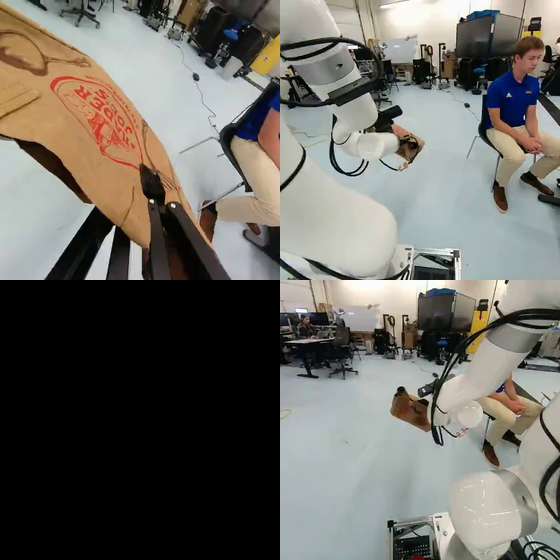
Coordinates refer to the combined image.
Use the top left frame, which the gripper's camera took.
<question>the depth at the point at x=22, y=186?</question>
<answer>74 cm</answer>
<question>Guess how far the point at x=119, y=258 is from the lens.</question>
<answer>8 cm</answer>
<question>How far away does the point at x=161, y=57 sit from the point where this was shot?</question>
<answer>257 cm</answer>
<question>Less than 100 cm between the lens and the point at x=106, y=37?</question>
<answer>No</answer>
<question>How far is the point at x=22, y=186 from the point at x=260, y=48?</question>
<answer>461 cm</answer>
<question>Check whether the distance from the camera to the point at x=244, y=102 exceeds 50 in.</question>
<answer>Yes</answer>
